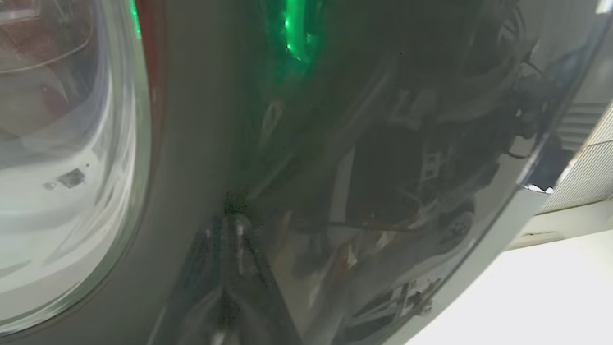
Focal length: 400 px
### From the camera, how far is the point at (607, 281)? Answer in a sentence.
From where the picture was taken, the point at (607, 281) is about 199 cm away.

### Need depth of the point at (606, 171) from the camera. Answer in a sentence.
In camera coordinates, the point at (606, 171) has a depth of 201 cm.

### Tell me the distance between the point at (608, 227) and the point at (601, 184). Answer in a sentence.
From the point at (608, 227) to the point at (601, 184) it is 21 cm.

### For this image, determine the depth of the point at (601, 184). Answer in a sentence.
The point at (601, 184) appears at a camera distance of 209 cm.

